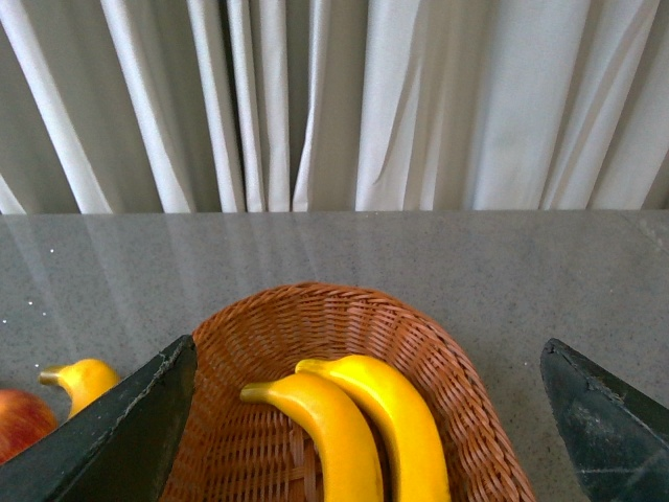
(1) Which is the more distant of the surface at column 404, row 366 and the surface at column 42, row 458?
Solution: the surface at column 404, row 366
(2) I want the one farther from the camera, the surface at column 509, row 175 or the surface at column 253, row 377.
Solution: the surface at column 509, row 175
(3) From where the camera stands, is the surface at column 200, row 105 or the surface at column 503, row 393 closer?
Solution: the surface at column 503, row 393
(4) Depth estimate for the surface at column 407, row 118, please.
Solution: 556 mm
(5) Could you tell me how far apart the surface at column 42, row 458 and the surface at column 407, row 118 really are?
Solution: 556 mm
